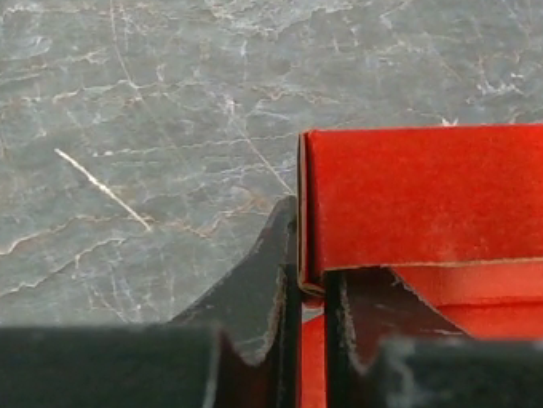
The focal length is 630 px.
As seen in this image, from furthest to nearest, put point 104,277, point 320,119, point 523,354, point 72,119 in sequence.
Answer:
point 320,119, point 72,119, point 104,277, point 523,354

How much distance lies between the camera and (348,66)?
1.333 ft

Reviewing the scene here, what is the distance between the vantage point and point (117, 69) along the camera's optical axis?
376mm

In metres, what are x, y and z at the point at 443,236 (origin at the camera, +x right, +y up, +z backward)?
(0.026, -0.005, -0.093)

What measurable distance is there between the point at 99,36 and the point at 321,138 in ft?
1.037

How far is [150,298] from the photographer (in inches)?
13.45

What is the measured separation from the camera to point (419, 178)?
96mm

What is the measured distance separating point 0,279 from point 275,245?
255 millimetres

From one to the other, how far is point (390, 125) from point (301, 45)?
3.10 inches

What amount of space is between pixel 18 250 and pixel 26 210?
21 mm

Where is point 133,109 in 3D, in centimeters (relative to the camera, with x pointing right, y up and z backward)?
(-8.0, 5.6, -37.1)

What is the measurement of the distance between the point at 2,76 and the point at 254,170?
15.3 centimetres

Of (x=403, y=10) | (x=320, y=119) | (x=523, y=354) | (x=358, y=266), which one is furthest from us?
(x=403, y=10)

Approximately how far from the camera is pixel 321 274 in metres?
0.096

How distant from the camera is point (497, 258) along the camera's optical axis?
9.1cm

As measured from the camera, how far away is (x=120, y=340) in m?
0.040

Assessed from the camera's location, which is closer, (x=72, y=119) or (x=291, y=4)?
(x=72, y=119)

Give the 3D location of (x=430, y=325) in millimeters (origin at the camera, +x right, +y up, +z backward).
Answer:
(20, -15, -79)

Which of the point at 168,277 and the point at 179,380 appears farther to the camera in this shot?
the point at 168,277

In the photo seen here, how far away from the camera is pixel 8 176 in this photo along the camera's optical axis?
1.137ft

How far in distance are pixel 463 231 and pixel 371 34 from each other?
34.8 centimetres

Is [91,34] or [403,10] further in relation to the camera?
[403,10]

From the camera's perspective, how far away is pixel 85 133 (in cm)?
36.1
